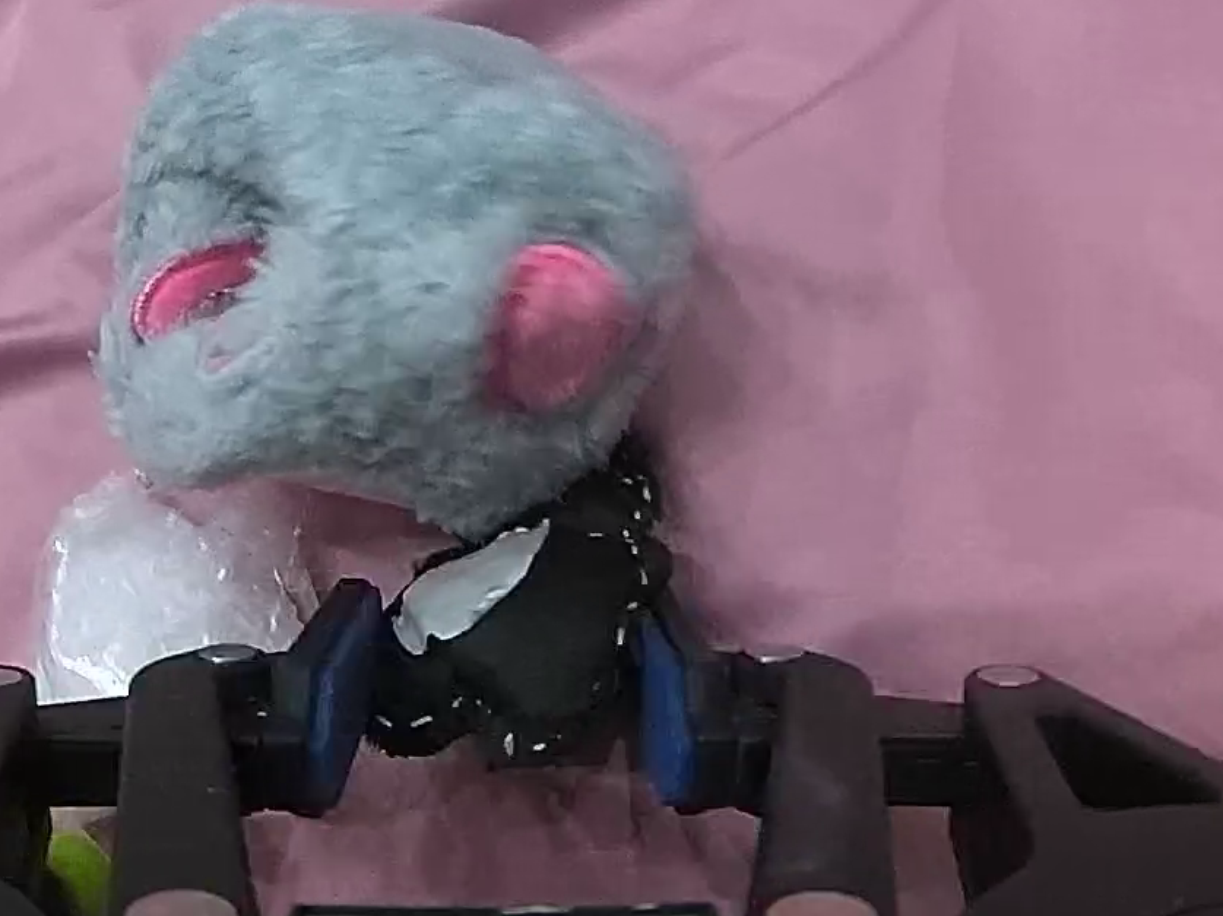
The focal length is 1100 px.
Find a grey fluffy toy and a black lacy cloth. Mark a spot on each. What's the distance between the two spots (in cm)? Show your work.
Grey fluffy toy: pixel (404, 268), depth ≈ 12.8 cm
Black lacy cloth: pixel (534, 675), depth ≈ 12.3 cm
Difference in the image plane ≈ 5.0 cm
Depth difference = 12.8 − 12.3 = 0.5 cm
Distance = √(difference in the image plane² + depth difference²) = √(5.0² + 0.5²) = 5.0 cm
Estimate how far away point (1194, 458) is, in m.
0.130
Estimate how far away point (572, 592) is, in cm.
13.0
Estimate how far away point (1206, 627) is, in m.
0.119
